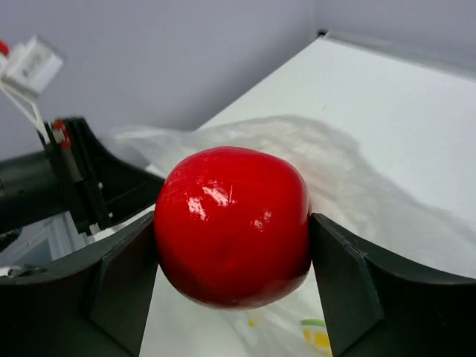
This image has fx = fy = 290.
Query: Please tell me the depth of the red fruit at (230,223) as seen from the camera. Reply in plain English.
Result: The distance between the lens and the red fruit at (230,223) is 10.6 cm.
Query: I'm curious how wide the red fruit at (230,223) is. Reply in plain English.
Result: The real-world width of the red fruit at (230,223) is close to 6.4 cm.
